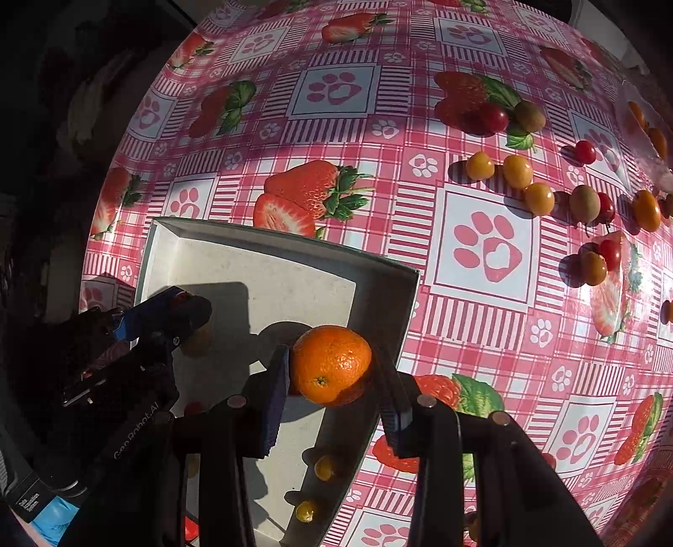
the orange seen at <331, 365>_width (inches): 1.3
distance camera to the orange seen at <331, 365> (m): 0.102
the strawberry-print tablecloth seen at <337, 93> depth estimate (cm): 17.6
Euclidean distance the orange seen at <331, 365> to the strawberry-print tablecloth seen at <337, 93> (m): 0.211
